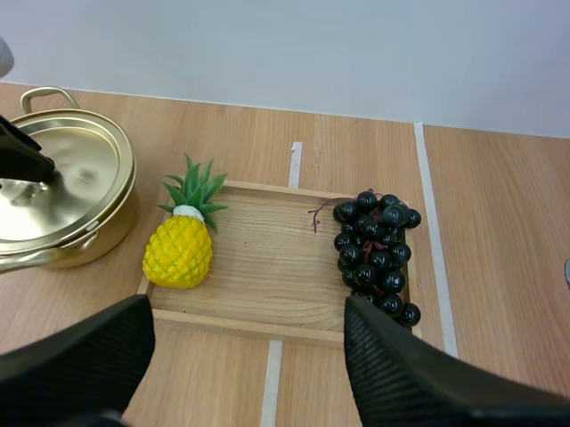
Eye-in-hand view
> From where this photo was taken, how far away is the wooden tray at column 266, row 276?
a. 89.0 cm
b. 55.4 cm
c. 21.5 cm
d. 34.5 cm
d
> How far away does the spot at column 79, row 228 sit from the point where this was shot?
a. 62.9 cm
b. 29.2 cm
b
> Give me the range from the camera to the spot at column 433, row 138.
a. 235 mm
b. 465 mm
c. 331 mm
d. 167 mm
b
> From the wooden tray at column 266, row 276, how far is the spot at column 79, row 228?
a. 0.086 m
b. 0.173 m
b
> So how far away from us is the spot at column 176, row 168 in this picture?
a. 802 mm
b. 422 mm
b
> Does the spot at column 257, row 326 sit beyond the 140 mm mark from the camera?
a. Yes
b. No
a
